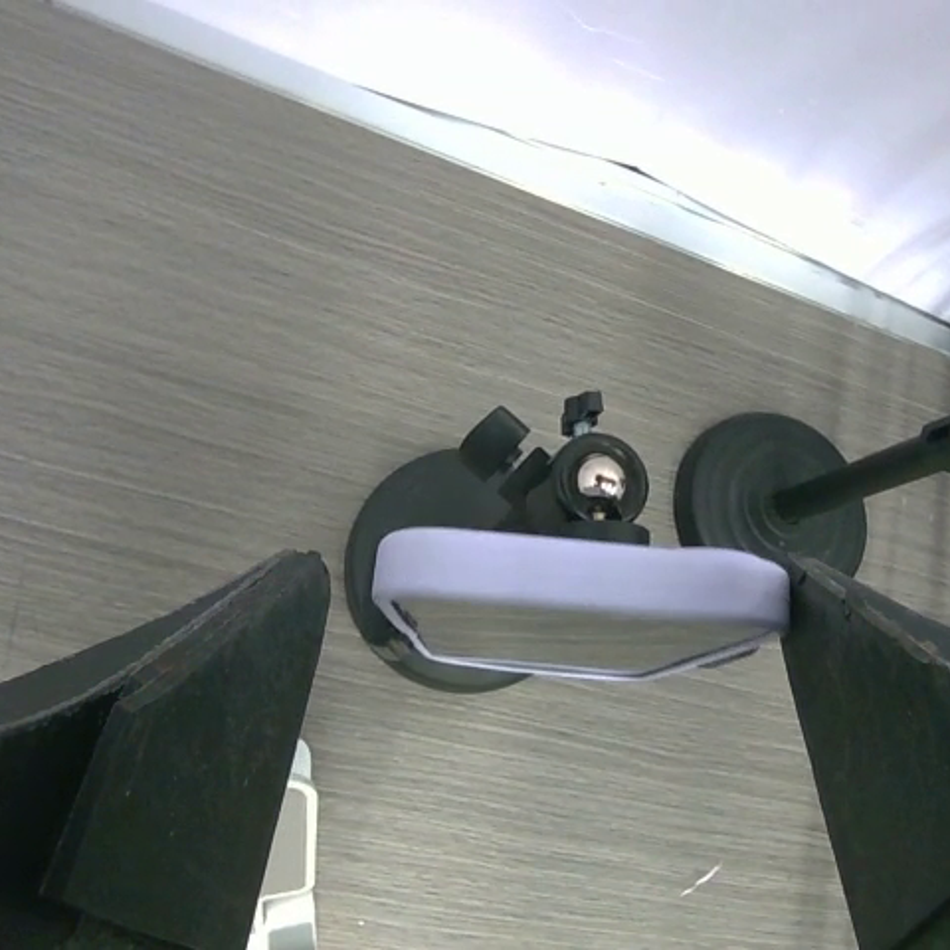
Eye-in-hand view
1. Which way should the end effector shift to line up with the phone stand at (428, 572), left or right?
Left, as far as I can tell.
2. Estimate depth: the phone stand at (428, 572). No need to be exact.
I'd say 5 in.
